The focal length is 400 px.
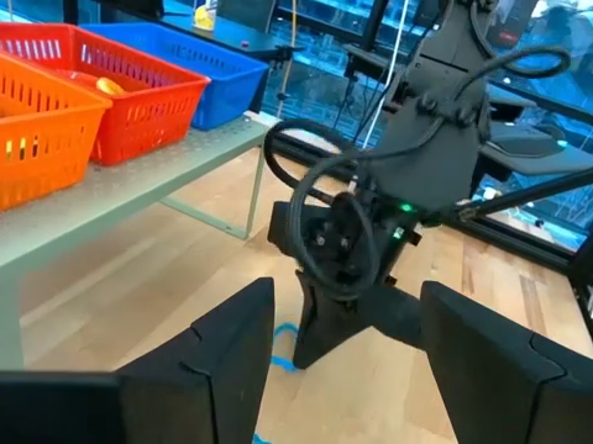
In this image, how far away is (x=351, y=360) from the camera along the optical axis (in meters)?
0.39

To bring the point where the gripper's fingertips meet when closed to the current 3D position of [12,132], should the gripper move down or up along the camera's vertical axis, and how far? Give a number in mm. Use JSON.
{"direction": "up", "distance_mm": 62}

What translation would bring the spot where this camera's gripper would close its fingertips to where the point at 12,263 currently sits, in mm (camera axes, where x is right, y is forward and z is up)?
(-146, 81, 0)

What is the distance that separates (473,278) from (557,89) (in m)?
2.50

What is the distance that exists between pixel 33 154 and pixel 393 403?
336 millimetres

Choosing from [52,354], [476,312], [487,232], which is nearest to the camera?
[476,312]

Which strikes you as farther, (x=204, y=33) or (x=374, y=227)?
(x=204, y=33)

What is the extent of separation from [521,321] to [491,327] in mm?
516

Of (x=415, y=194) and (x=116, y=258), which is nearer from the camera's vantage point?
(x=415, y=194)

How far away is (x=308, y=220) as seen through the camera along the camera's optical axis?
26.7 centimetres

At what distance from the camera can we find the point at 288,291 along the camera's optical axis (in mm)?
449

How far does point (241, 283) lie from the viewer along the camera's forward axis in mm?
442

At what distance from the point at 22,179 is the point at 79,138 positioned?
0.04m

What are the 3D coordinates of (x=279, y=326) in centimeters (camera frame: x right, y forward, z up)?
(-1.7, 40.3, -10.5)

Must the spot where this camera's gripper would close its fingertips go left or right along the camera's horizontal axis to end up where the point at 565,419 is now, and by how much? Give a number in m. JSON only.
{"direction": "right", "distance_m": 0.024}

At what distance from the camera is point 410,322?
0.24m

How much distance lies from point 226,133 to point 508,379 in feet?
1.18

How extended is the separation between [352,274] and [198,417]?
0.682ft

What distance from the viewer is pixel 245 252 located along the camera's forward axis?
48.9cm

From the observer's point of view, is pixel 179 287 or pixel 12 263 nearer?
pixel 12 263

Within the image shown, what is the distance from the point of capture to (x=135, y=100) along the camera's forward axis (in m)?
0.27

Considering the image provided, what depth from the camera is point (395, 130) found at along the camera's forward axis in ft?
0.77

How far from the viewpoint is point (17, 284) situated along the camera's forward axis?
0.20 metres

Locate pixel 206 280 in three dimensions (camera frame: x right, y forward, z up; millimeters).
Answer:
(-96, 432, -63)

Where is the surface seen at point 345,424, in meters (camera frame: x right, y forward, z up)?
(0.041, 0.331, -0.170)

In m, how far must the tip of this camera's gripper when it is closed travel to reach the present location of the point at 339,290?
0.15

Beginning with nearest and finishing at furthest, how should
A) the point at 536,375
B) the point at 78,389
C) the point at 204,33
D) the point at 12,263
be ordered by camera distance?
the point at 78,389
the point at 536,375
the point at 12,263
the point at 204,33
